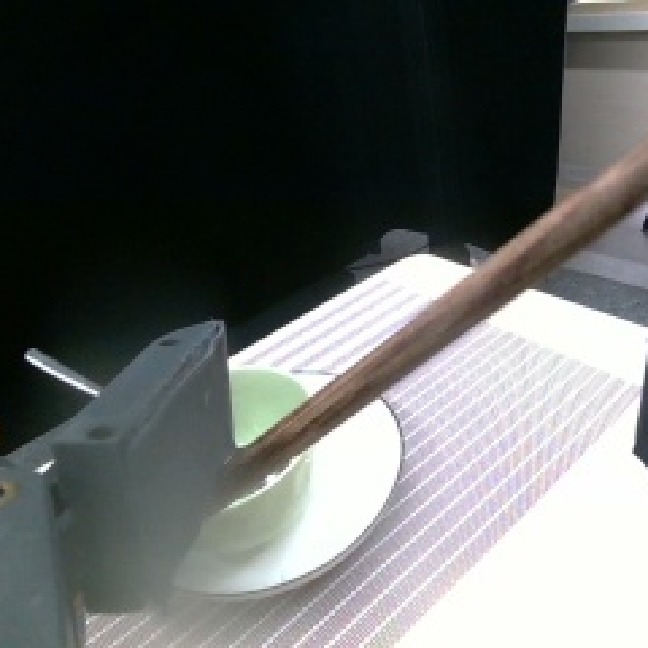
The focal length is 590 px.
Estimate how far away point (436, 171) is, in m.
1.630
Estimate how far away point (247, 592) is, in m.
0.304
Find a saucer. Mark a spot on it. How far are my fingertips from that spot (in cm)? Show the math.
Where the fingertips would meet: at (431, 366), depth ≈ 11.2 cm
Saucer: at (355, 454), depth ≈ 39.6 cm
Ahead = object depth - fingertip depth = 39.6 - 11.2 = 28.4 cm
Right of the fingertips ≈ -2.8 cm
Down from the fingertips ≈ 8.1 cm
Straight-line distance = √(ahead² + right² + down²) = √(28.4² + (-2.8)² + 8.1²) = 29.7 cm
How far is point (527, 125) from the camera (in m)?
1.339
